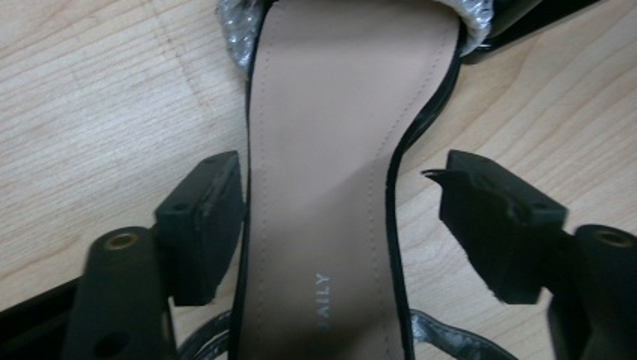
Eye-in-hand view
Operator: Of pixel <425, 44> and pixel <436, 195>, which sits deeper in the scene?
Robot: pixel <436, 195>
Operator: Could you check if the glittery silver toe strap @ <476, 15> is closer to the camera than 6 centimetres?
Robot: no
Operator: Estimate depth: pixel <161, 30>. Measure in cm. Roughly is fine. Write numbers in words.
Robot: fourteen centimetres
Operator: Give me the depth of pixel <283, 173>. Measure in cm. Roughly is fine. Write numbers in words.
Robot: eleven centimetres
Operator: Is pixel <71, 158> out past 5 centimetres from the camera?
Robot: yes
Operator: Let me know the depth of pixel <340, 273>. Measure in cm. Roughly is fine. Write numbers in words.
Robot: ten centimetres
Operator: If you stretched a string from the glittery silver toe strap @ <476, 15> straight to pixel <425, 44>, how long would it be? Measure in cm. Roughly is fine. Write numbers in words.
Robot: two centimetres
